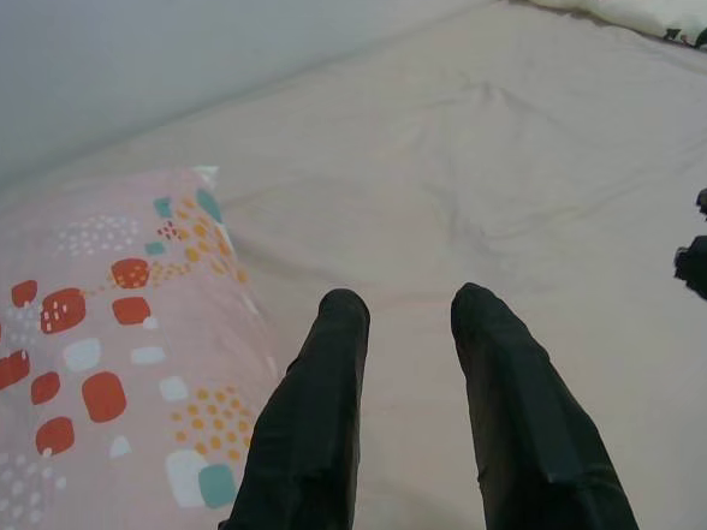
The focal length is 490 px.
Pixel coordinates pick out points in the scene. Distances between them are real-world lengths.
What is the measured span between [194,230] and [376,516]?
0.288 metres

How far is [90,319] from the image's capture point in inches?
13.81

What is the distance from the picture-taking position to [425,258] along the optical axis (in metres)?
0.549

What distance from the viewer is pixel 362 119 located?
2.517 feet

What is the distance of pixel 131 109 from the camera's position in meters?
0.794

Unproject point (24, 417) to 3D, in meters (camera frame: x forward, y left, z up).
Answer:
(0.298, 0.199, -0.092)

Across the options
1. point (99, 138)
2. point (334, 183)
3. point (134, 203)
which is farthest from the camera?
point (99, 138)

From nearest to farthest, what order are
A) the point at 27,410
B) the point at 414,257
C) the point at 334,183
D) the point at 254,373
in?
the point at 27,410 → the point at 254,373 → the point at 414,257 → the point at 334,183

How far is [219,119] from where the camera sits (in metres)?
0.811

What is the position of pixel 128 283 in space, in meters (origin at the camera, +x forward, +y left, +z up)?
(0.380, 0.174, -0.014)

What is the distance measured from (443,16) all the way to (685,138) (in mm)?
553

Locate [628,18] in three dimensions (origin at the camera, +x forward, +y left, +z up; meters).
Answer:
(0.854, -0.486, 0.437)

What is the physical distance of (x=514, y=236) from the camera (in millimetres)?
556

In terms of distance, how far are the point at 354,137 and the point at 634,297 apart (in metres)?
0.437

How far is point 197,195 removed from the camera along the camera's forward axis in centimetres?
51.3

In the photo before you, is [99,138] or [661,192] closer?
[661,192]

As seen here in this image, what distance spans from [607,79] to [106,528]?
2.806 feet

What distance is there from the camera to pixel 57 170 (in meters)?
0.763

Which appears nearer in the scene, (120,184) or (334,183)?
(120,184)

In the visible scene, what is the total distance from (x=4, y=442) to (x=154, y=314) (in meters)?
0.115

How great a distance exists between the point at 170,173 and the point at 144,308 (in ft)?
0.707

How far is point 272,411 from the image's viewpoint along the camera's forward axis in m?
0.079

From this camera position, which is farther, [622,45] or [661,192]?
[622,45]
